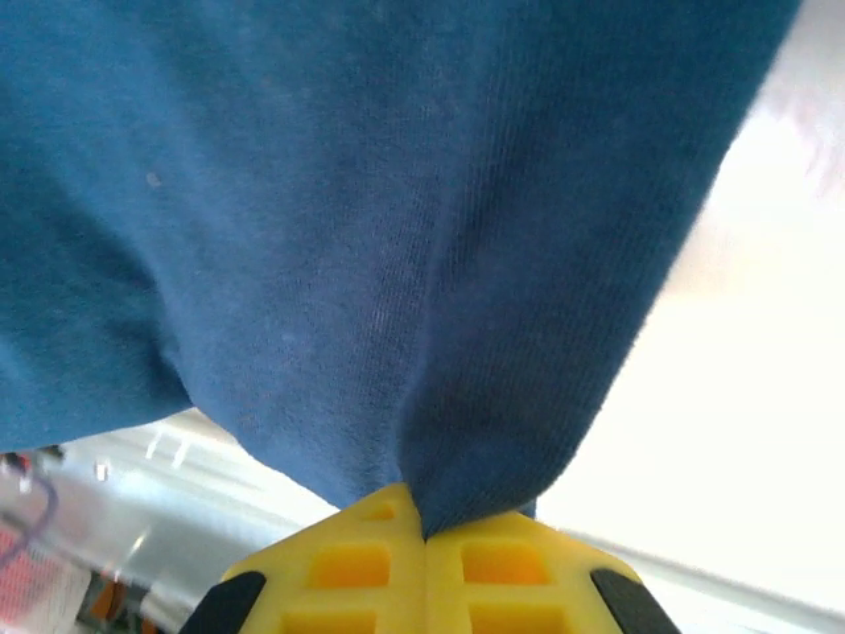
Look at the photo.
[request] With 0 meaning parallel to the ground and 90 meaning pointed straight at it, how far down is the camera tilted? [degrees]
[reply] 41
